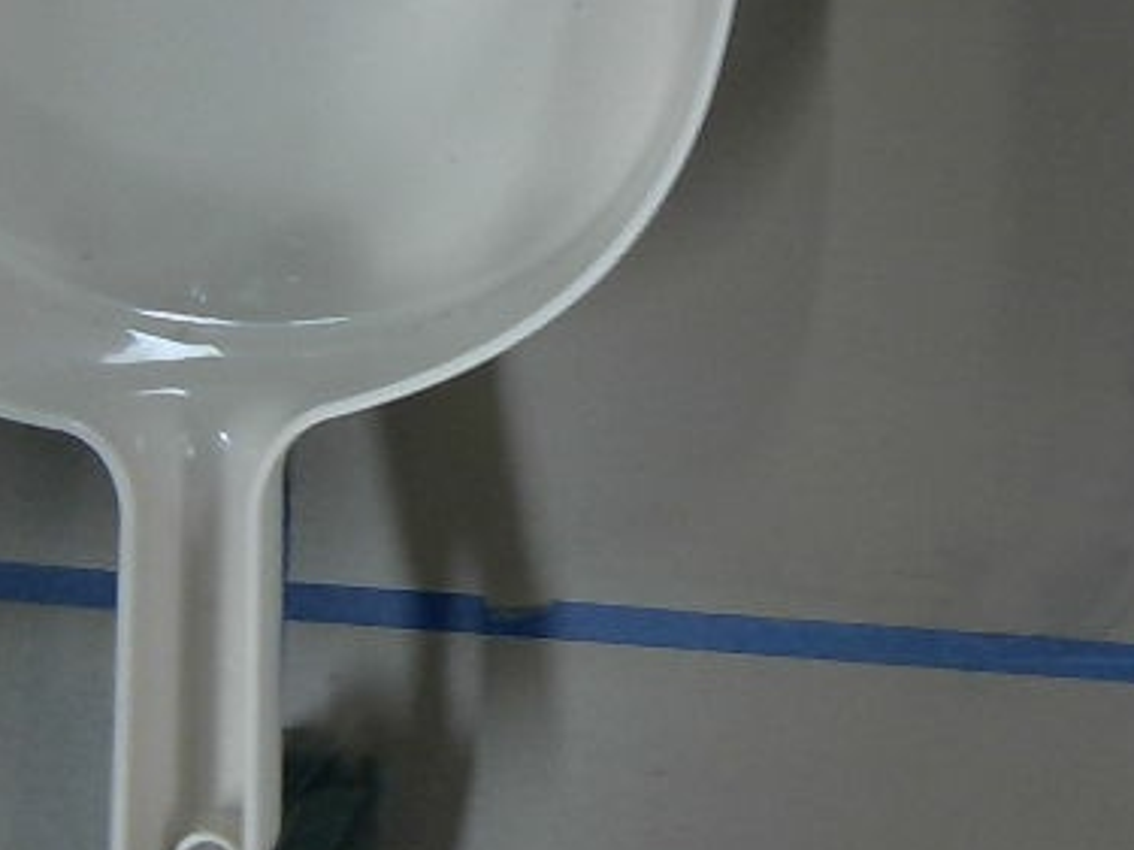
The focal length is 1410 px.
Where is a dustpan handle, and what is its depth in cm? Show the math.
Position in the image: (198, 612)
Opposite edges: (117, 700), (278, 701)
Size in the image = √((278 - 117)² + (701 - 700)²) = 161 px
Physical size ≈ 3.0 cm
Distance = focal length × physical size / size in the image = 1410 × 3.0 / 161 = 26.3 cm
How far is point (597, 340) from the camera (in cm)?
33.8
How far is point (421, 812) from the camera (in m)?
0.354
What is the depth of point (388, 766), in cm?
35.2
